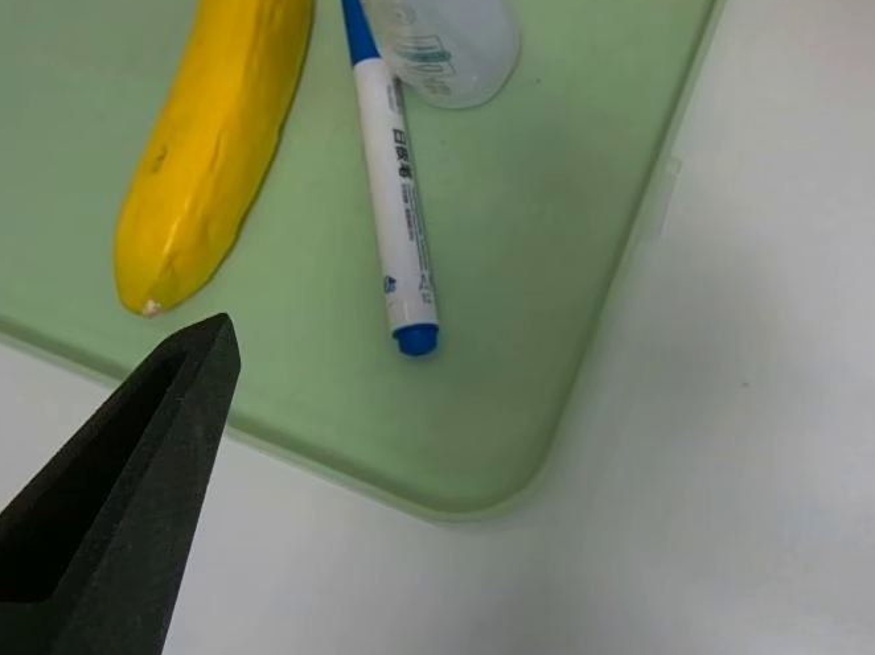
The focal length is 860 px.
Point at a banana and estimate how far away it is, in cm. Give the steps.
Location: (213, 143)
Endpoints: (167, 96), (284, 121)
Size in pixels = √((284 − 167)² + (121 − 96)²) = 120 px
Actual size ≈ 4.0 cm
Depth = focal length × actual size / size in pixels = 860 × 4.0 / 120 = 28.7 cm
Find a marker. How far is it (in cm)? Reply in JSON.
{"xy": [402, 242], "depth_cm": 28.9}
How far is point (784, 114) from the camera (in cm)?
28.7
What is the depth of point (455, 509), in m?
0.286
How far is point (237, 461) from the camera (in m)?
0.307
